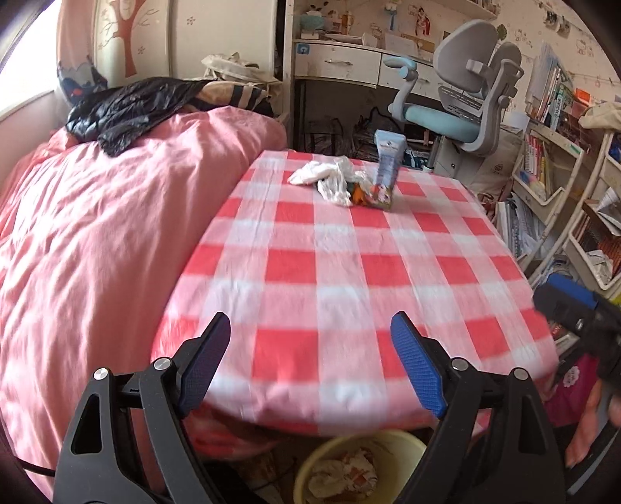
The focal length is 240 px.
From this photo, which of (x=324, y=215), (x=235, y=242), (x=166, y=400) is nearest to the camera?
(x=166, y=400)

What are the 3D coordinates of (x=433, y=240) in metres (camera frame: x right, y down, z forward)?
(0.189, -0.018, 0.330)

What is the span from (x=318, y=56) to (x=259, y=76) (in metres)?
0.330

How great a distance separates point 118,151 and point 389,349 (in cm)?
64.8

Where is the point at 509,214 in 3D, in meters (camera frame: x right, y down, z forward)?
(0.850, -0.160, 0.743)

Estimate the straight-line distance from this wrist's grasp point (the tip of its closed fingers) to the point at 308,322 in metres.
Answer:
0.096

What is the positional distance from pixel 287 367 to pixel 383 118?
1.706 meters

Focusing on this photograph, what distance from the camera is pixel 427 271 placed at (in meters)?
0.283

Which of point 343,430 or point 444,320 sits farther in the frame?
point 444,320

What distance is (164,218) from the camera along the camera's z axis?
0.274 m

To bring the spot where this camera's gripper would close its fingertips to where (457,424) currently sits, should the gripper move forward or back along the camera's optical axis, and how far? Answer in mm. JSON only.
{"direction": "back", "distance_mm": 88}

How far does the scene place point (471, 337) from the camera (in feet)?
0.684

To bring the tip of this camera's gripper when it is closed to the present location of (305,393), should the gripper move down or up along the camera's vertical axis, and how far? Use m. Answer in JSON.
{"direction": "down", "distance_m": 0.079}

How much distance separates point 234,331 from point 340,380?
105mm

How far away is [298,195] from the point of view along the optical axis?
1.285 feet

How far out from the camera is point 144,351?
179mm

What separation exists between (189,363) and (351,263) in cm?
23.5

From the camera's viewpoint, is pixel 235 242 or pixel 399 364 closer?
pixel 399 364

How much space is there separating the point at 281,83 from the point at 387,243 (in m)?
0.963

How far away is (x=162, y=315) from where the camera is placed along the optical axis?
212mm

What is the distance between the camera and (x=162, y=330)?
0.195 m

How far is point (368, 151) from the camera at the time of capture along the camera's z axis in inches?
55.00

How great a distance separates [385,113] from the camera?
1449 mm

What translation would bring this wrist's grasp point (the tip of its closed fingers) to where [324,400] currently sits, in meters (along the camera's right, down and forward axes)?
(0.012, 0.084, 0.036)

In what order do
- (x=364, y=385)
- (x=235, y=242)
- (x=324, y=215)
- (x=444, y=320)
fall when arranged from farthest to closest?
1. (x=324, y=215)
2. (x=235, y=242)
3. (x=444, y=320)
4. (x=364, y=385)

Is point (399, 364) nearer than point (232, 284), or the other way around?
point (399, 364)

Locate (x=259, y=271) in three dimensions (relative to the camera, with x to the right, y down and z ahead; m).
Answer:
(-0.056, 0.022, 0.264)
